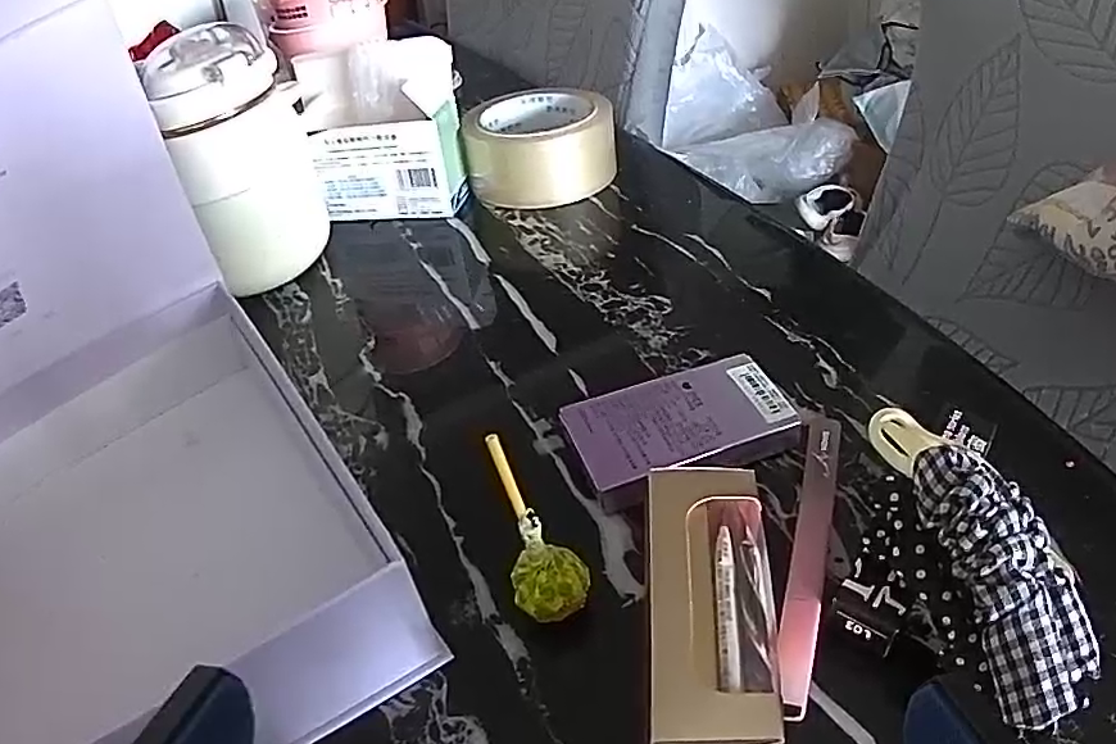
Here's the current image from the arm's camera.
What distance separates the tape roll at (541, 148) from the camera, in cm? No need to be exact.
47
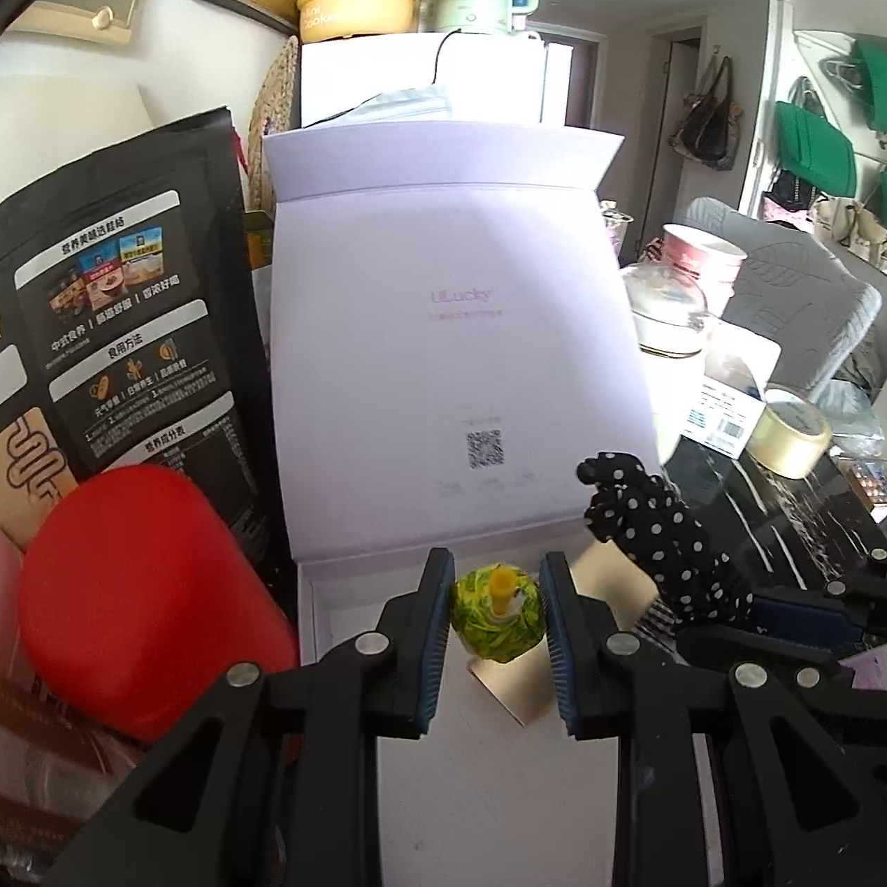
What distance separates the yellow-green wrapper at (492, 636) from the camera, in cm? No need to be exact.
10
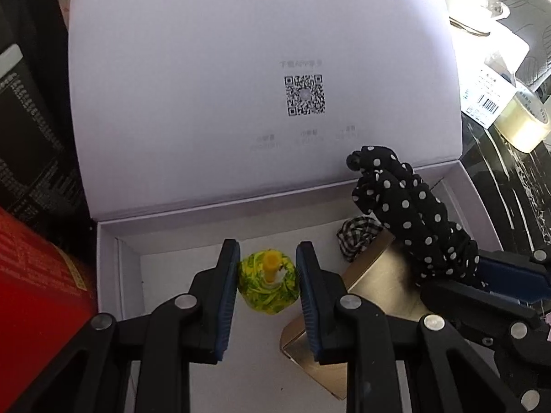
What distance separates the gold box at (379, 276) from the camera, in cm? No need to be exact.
12
